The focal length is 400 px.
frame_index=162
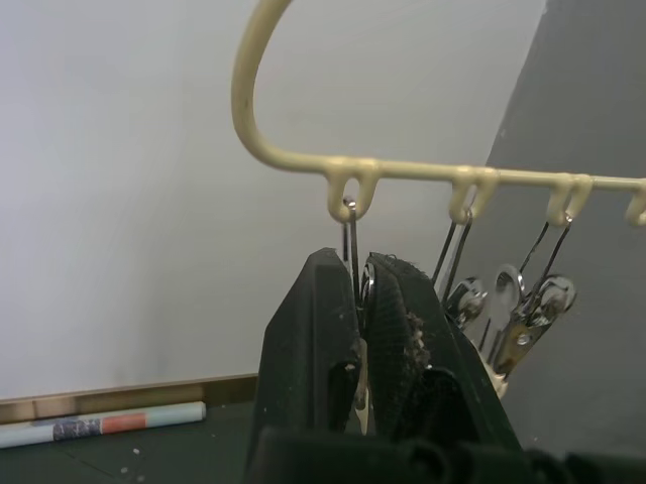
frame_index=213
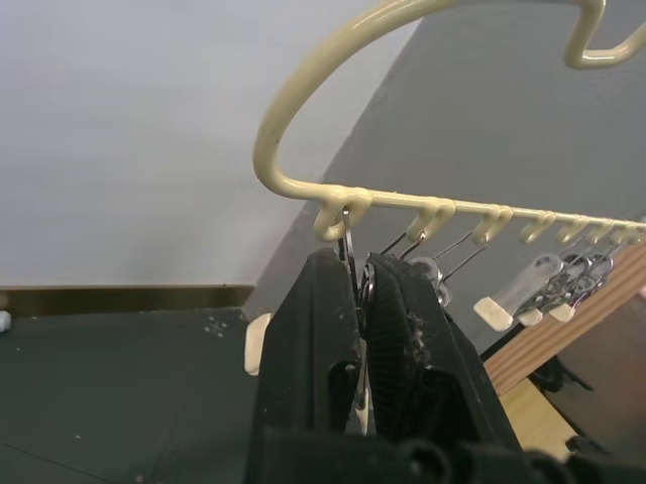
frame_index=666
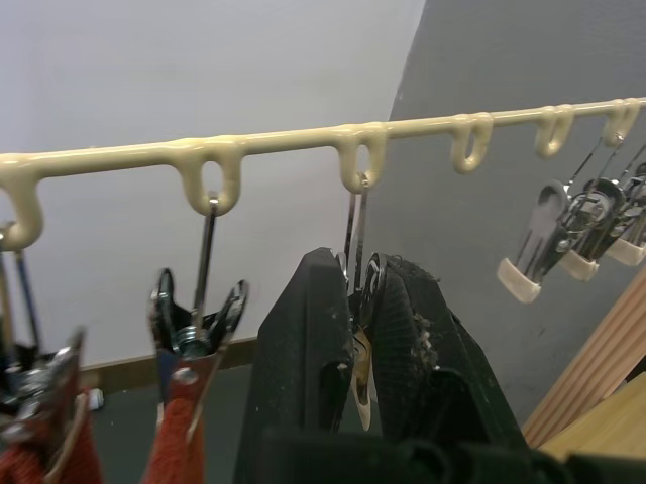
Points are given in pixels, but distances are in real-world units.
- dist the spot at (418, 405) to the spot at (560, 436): 399 millimetres
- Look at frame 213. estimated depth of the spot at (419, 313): 72 millimetres
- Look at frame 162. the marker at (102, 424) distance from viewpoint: 798 millimetres
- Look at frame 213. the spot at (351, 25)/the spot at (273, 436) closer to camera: The spot at (273, 436)
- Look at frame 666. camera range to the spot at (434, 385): 63 millimetres
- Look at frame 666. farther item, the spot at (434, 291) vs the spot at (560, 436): The spot at (560, 436)
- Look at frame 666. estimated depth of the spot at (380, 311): 85 millimetres
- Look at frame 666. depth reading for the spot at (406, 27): 752 millimetres
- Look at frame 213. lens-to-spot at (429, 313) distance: 73 millimetres
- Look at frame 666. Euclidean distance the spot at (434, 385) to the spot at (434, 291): 21 millimetres
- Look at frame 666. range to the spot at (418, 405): 64 millimetres
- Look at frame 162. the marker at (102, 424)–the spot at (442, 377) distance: 936 millimetres
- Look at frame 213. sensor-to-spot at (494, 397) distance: 65 millimetres
